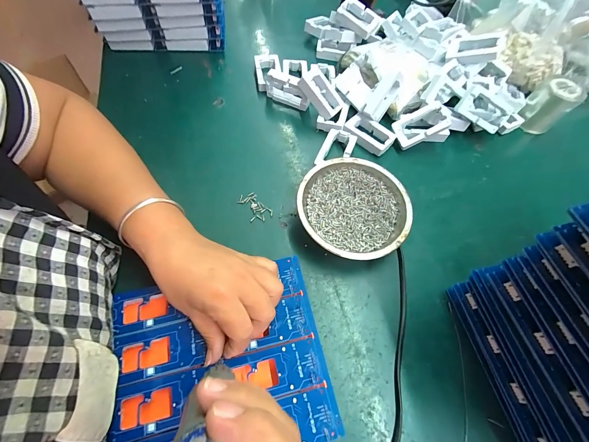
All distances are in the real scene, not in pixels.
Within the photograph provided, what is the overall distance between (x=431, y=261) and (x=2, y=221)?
378 mm

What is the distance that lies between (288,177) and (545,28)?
0.425m

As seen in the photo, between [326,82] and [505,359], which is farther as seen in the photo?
[326,82]

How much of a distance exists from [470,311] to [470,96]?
28.2cm

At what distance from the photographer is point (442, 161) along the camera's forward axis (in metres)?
0.394

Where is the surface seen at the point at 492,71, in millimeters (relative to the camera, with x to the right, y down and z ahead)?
(308, -233, 431)

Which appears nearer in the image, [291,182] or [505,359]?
[505,359]

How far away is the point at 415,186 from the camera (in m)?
0.367

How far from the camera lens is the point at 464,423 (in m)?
0.254

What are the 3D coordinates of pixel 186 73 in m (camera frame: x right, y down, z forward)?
(-0.172, -0.236, 0.438)

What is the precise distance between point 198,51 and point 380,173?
1.227 feet

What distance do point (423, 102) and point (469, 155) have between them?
10.3cm

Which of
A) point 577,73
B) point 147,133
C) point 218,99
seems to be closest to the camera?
point 147,133

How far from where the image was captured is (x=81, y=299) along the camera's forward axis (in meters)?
0.200

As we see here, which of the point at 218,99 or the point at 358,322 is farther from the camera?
the point at 218,99

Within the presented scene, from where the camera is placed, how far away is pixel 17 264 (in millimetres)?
173

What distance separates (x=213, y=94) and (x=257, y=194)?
0.196 metres

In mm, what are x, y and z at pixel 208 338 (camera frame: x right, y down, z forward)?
(-74, 102, 239)

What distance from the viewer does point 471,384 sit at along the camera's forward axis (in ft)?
0.882

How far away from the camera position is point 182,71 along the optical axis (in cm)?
43.9

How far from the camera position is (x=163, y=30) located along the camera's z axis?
0.429 meters

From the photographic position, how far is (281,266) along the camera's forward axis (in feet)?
0.951

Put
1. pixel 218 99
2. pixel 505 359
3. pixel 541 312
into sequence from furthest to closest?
pixel 218 99
pixel 505 359
pixel 541 312
